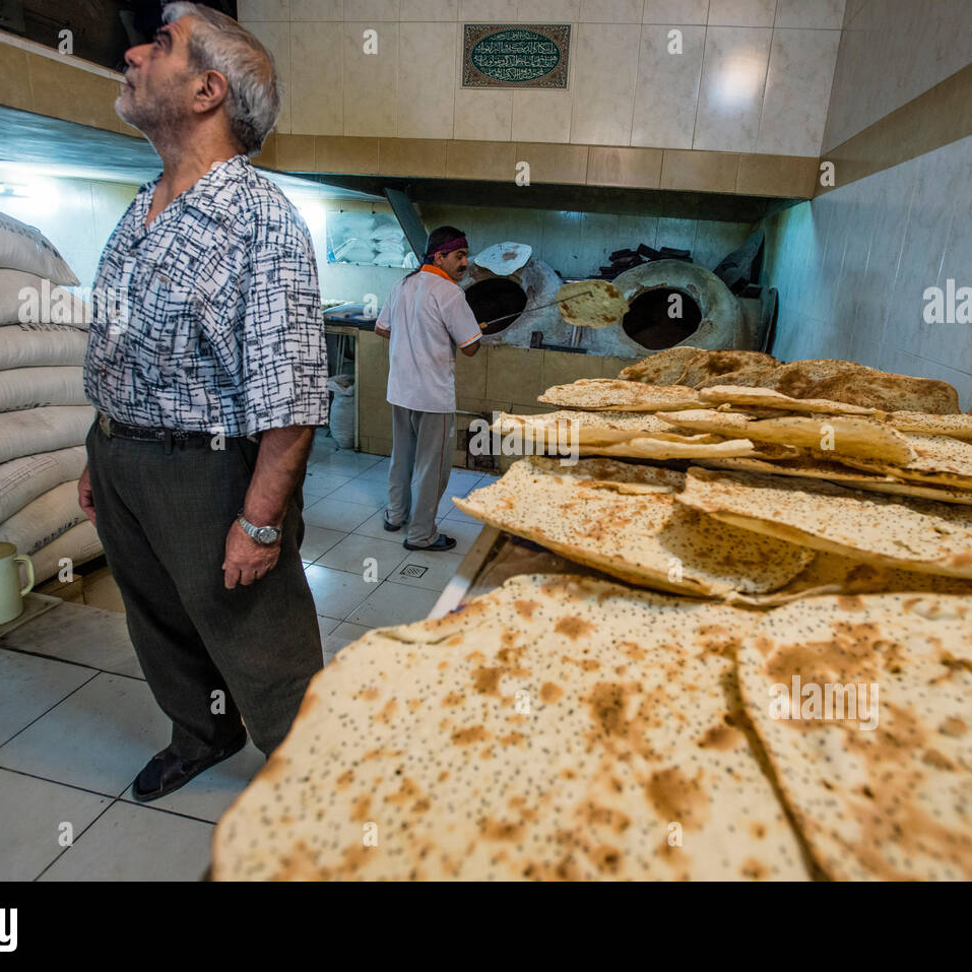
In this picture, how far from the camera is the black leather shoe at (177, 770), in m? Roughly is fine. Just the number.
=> 1.7
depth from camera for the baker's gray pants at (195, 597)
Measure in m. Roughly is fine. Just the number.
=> 1.5
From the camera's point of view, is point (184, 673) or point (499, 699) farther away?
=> point (184, 673)
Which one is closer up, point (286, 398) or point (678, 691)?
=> point (678, 691)
